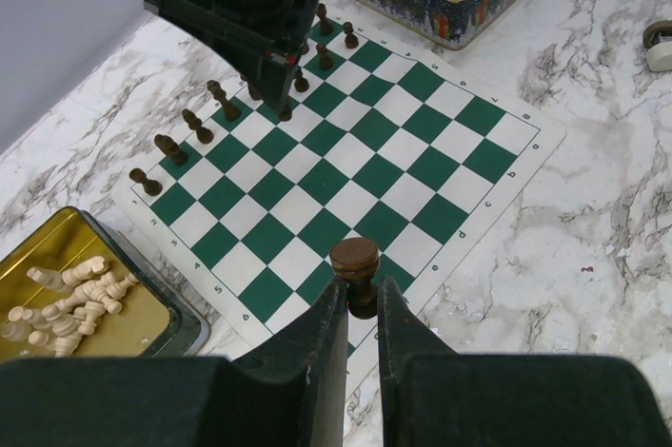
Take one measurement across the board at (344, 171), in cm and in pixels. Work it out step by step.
Physical size ≈ 33.1 cm
Edges: (210, 302), (452, 68)
Apparent size = √((452 - 210)² + (302 - 68)²) = 337 px
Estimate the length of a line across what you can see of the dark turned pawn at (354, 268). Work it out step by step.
Physical size ≈ 2.7 cm
Edges: (354, 238), (354, 316)
Apparent size = 316 - 238 = 78 px
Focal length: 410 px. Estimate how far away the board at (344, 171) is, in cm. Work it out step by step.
Depth = focal length · physical size / apparent size = 410 · 33.1 / 337 = 40.3 cm
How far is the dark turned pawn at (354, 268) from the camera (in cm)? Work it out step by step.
Depth = focal length · physical size / apparent size = 410 · 2.7 / 78 = 14.2 cm
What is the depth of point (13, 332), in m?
0.358
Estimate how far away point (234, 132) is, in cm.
43.9
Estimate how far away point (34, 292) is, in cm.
38.7
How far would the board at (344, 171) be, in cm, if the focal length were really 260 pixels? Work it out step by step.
Depth = focal length · physical size / apparent size = 260 · 33.1 / 337 = 25.5 cm
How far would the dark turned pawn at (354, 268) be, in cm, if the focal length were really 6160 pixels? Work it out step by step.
Depth = focal length · physical size / apparent size = 6160 · 2.7 / 78 = 213.2 cm
